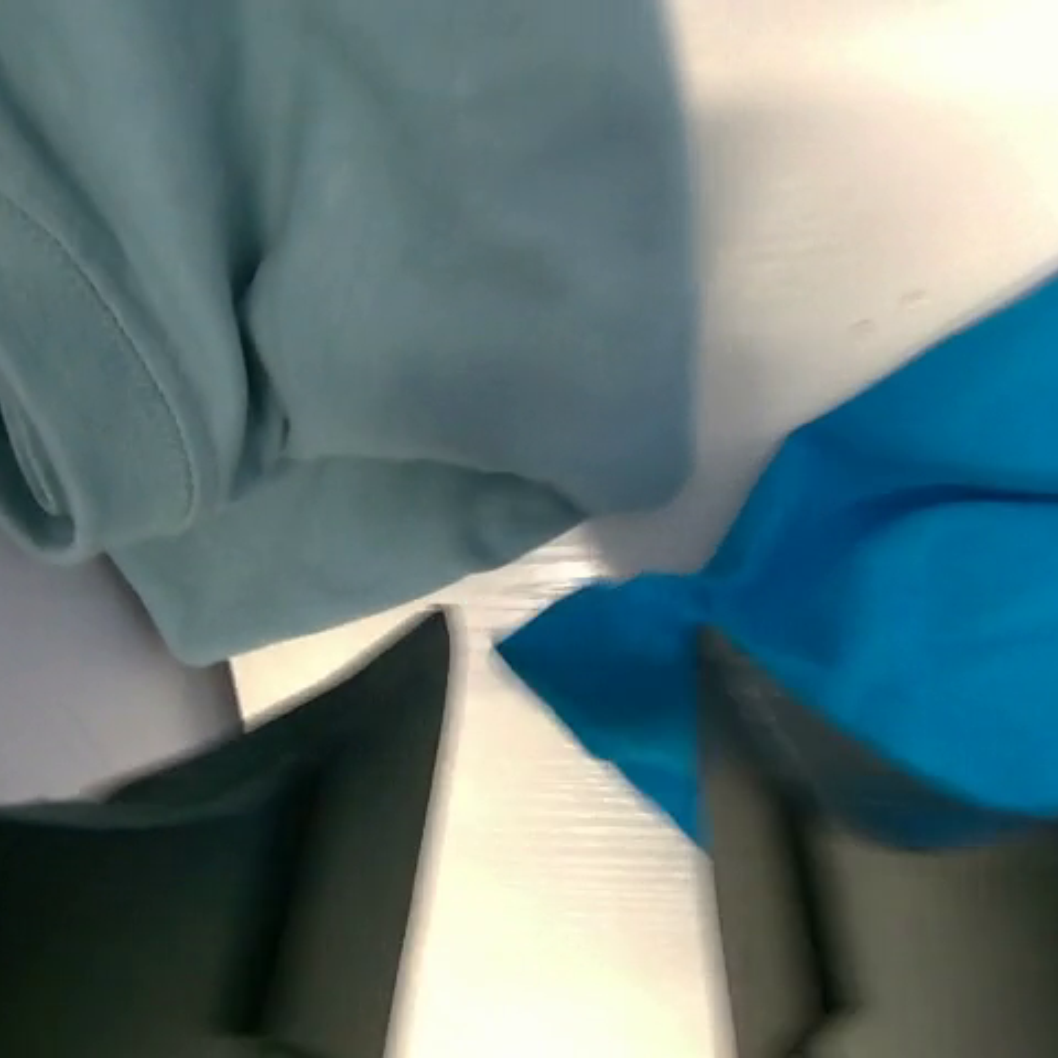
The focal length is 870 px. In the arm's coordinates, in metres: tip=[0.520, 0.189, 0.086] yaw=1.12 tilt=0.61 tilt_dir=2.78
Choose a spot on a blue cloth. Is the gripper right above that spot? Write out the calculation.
Blue cloth: pixel (1028, 563)
Where the gripper would land: (601, 530)
Gap right in the picture ≈ 0.103 m
Gap up in the picture ≈ -0.004 m
Picture right, in the arm's axes = (cos(yaw), sin(yaw)) = (cos(1.12), sin(1.12)) = (0.436, 0.900)
Picture up, in the arm's axes = (-sin(yaw), cos(yaw)) = (-0.900, 0.436)
Move = gap right × picture right + gap up × picture up = 0.103 × (0.436, 0.900) + (-0.004) × (-0.900, 0.436) = (0.049, 0.091) m
New position = tip + move = (0.520, 0.189) + (0.049, 0.091) = (0.569, 0.280) m
Length of the move = √(0.049² + 0.091²) = 0.103 m
Lined up (within 0.02 m)? 0.103 ≥ 0.02, so no
